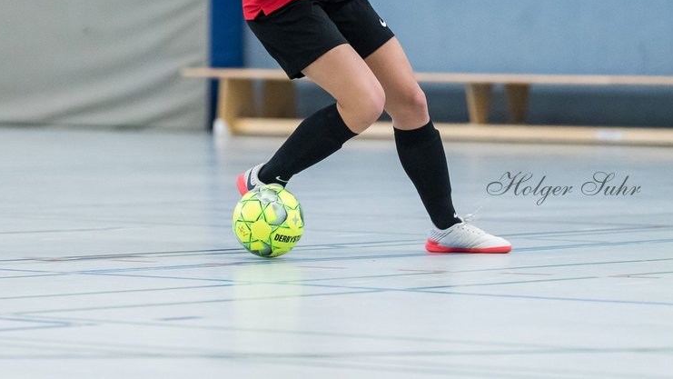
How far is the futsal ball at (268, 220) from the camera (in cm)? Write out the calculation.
Opposite edges: (268, 184), (268, 258)
Actual span: about 20.8 cm
Span in the image = 258 - 184 = 74 px
Focal length: about 3460 px
Distance from the camera = focal length * actual span / span in the image = 3460 * 20.8 / 74 = 972.5 cm
